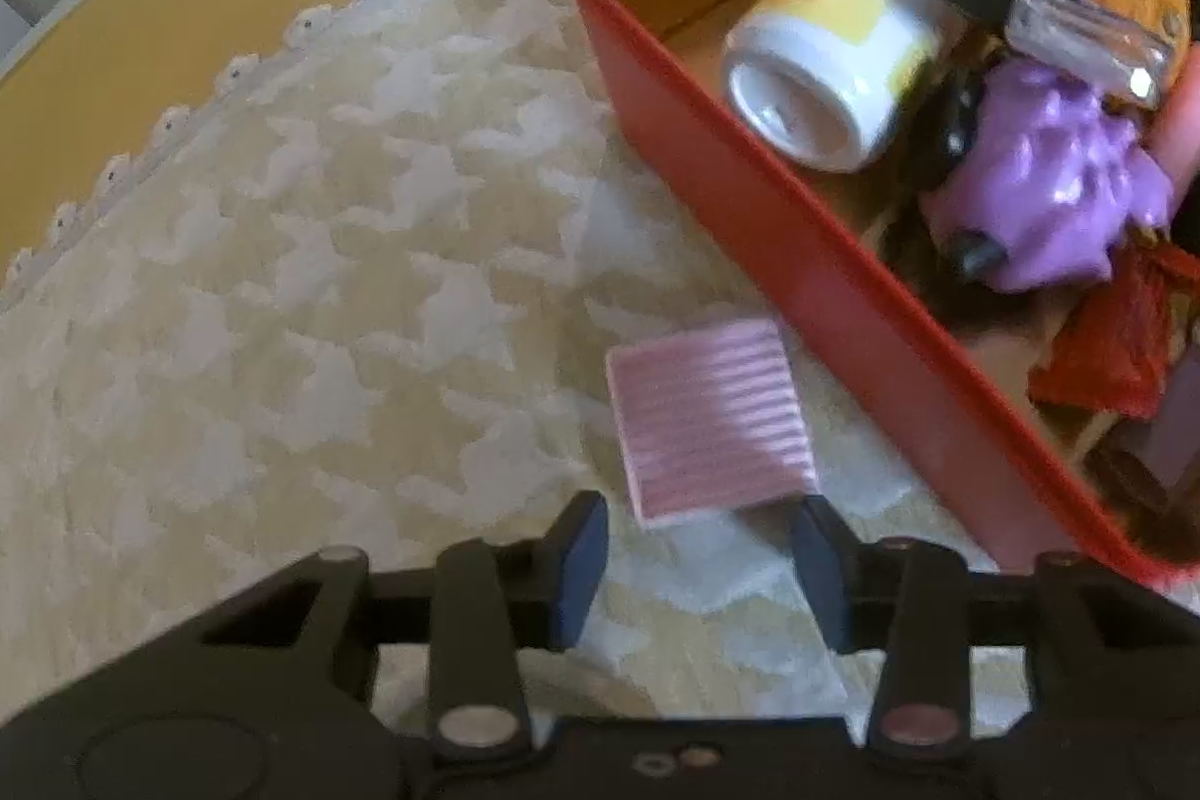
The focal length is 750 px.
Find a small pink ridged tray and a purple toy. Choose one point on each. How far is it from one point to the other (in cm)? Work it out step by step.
Small pink ridged tray: pixel (705, 405), depth ≈ 17.5 cm
Purple toy: pixel (1050, 183), depth ≈ 13.4 cm
Difference across the image ≈ 8.2 cm
Depth difference = 17.5 − 13.4 = 4.1 cm
Total distance = √(difference across the image² + depth difference²) = √(8.2² + 4.1²) = 9.2 cm
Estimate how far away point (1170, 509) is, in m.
0.14
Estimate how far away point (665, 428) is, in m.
0.17
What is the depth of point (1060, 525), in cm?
11.2
